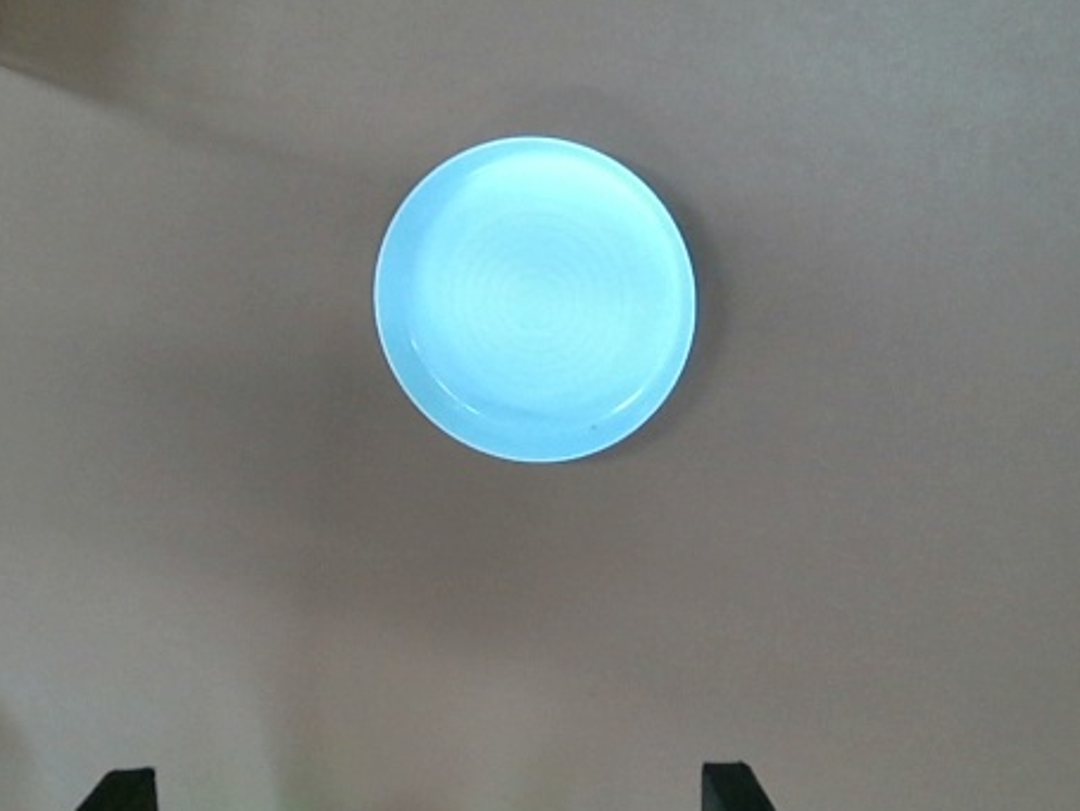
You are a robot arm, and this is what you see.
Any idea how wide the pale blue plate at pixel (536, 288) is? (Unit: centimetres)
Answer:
Just about 18 cm.
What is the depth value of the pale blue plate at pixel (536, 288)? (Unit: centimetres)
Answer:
About 53 cm from the camera.
